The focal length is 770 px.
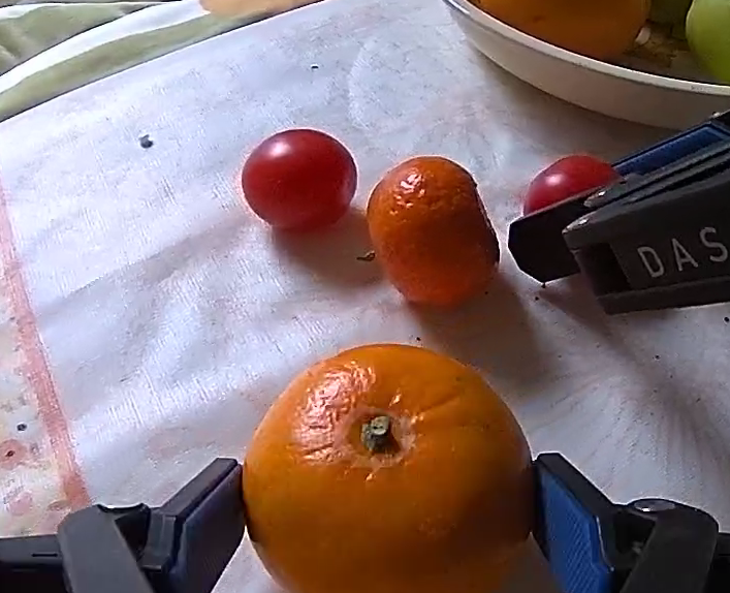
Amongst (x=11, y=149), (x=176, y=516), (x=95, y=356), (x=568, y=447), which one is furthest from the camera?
(x=11, y=149)

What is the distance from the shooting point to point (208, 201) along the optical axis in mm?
245

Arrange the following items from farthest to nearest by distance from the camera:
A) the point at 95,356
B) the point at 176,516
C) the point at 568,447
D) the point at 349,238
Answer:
1. the point at 349,238
2. the point at 95,356
3. the point at 568,447
4. the point at 176,516

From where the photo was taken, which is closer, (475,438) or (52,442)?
(475,438)

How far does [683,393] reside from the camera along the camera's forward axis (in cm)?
18.8

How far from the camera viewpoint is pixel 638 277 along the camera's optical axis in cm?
13.0

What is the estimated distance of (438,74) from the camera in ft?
0.918

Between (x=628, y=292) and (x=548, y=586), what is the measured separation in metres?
0.070

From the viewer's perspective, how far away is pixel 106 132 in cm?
27.1

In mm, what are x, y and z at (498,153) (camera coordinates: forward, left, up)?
(250, -44, 47)

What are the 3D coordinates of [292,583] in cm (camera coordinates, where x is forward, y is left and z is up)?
(13.5, 1.4, -5.3)

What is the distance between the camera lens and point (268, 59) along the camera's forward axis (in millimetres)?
293

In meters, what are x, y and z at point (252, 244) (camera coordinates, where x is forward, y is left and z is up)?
(0.231, 0.034, 0.016)

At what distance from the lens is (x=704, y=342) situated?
0.197 meters

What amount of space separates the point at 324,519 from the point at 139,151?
7.02 inches

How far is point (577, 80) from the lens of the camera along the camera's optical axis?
0.766 feet

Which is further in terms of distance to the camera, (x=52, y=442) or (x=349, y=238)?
(x=349, y=238)

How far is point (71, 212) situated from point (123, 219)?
0.069 ft

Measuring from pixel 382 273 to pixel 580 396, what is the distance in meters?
0.066

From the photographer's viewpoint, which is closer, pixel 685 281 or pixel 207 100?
pixel 685 281

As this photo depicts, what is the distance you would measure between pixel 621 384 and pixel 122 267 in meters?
0.149

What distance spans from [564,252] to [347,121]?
106 mm

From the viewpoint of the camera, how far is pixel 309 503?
131mm
